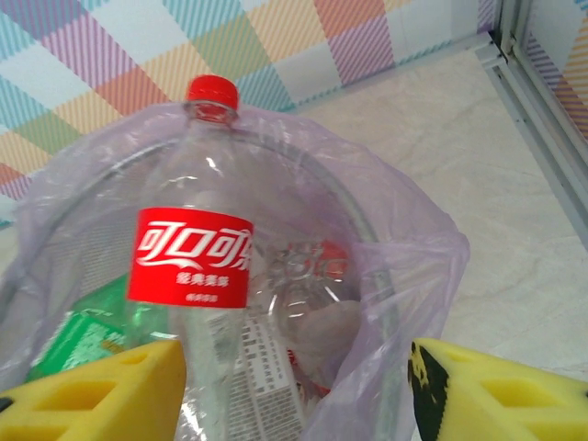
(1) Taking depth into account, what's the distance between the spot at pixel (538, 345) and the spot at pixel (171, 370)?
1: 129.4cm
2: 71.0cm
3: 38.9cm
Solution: 3
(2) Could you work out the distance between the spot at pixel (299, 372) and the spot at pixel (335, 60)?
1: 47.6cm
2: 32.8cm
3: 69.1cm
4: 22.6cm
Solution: 1
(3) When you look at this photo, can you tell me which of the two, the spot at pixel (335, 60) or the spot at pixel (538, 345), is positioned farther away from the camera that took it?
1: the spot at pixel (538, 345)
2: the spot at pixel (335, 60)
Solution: 2
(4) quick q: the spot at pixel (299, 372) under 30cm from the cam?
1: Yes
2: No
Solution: 1
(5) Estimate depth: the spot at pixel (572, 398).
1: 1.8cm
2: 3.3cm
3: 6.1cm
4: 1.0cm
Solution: 3
